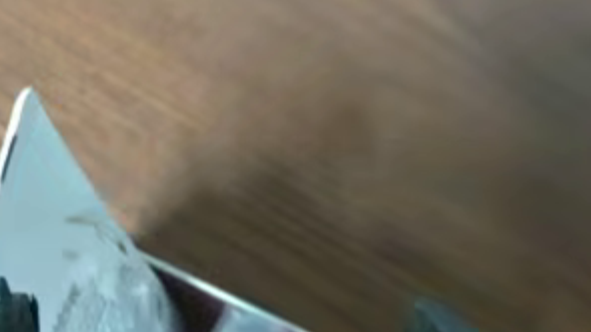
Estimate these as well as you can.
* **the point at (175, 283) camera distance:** 0.302 metres
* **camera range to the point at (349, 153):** 0.328 metres
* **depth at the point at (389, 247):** 0.317 metres
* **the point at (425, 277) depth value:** 0.315 metres
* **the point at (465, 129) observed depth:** 0.338 metres
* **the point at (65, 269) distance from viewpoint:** 0.125 metres
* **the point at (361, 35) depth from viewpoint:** 0.347 metres
